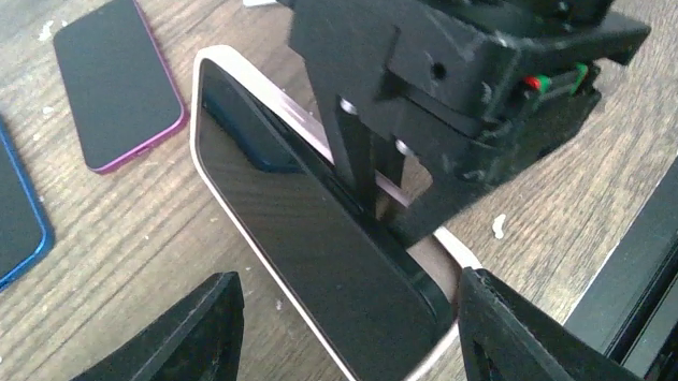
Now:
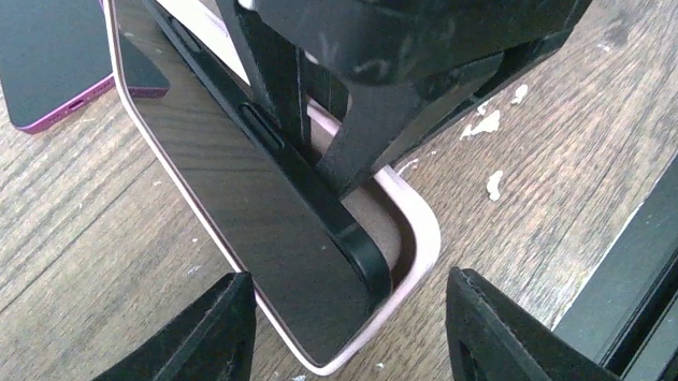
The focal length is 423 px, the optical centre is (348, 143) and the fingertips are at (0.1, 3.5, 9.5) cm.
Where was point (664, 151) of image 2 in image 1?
[635, 201]
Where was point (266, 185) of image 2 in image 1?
[340, 236]
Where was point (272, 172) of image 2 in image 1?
[349, 228]
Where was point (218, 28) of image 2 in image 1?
[299, 112]
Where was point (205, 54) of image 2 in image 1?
[293, 135]
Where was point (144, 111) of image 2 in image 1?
[211, 164]
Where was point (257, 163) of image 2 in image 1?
[332, 218]
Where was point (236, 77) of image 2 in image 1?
[319, 155]
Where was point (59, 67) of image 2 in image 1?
[127, 118]
